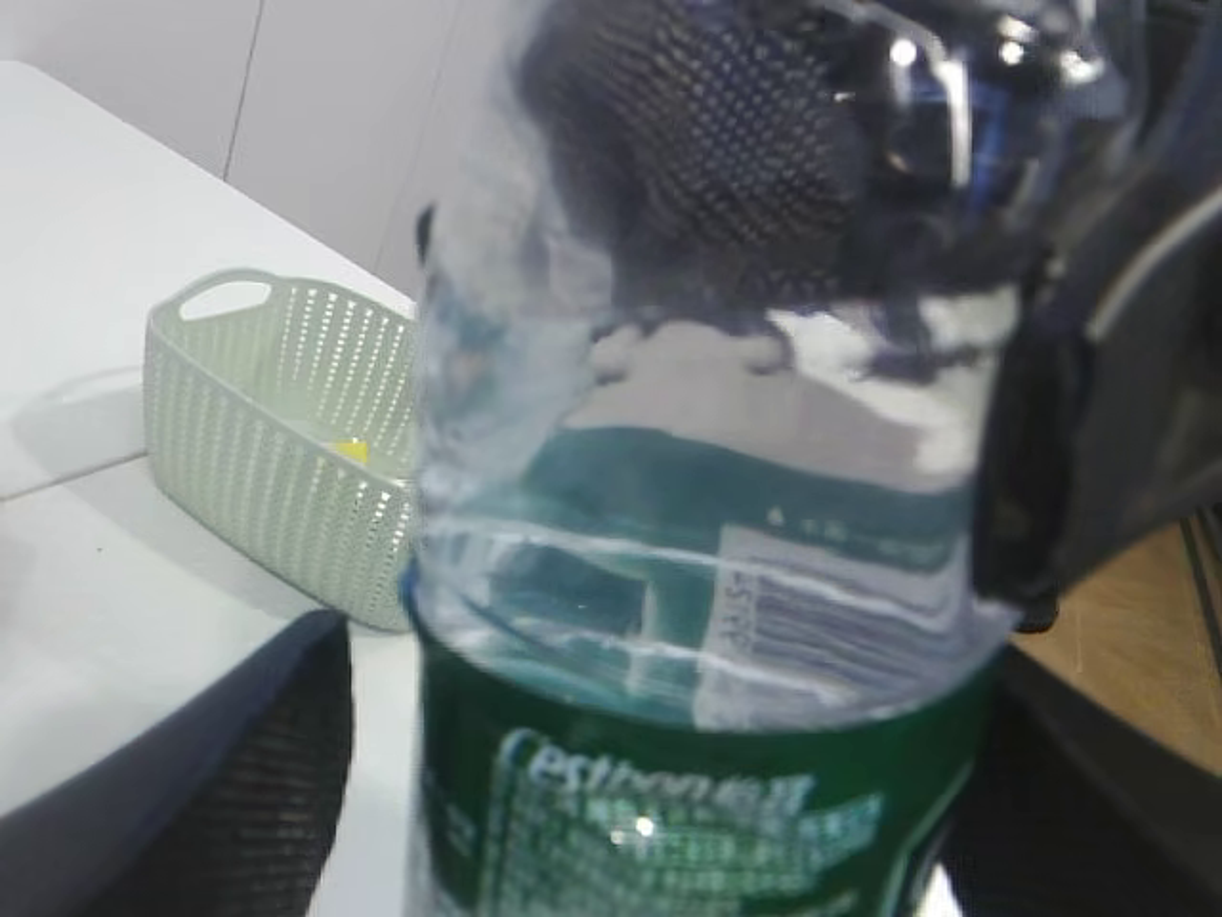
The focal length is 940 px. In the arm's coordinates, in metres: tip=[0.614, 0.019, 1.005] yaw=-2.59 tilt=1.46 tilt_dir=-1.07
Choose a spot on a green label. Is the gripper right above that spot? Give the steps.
Green label: at (669, 805)
Spot straight below the gripper: below the picture
Error right in the picture: about -0.011 m
Error up in the picture: about -0.046 m (measured parallel to the ground, though from here the point appears above the landing spot)
Picture right, in the arm's axes = (cos(yaw), sin(yaw)) = (cos(-2.59), sin(-2.59)) = (-0.852, -0.524)
Picture up, in the arm's axes = (-sin(yaw), cos(yaw)) = (0.524, -0.852)
Move = error right * picture right + error up * picture up = -0.011 * (-0.852, -0.524) + (-0.046) * (0.524, -0.852) = (-0.015, 0.045) m
Goal = tip + move = (0.614, 0.019) + (-0.015, 0.045) = (0.599, 0.064) m
Length of the move = sqrt((-0.015)^2 + 0.045^2) = 0.047 m
Lined up (within 0.02 m)? 0.047 >= 0.02, so no
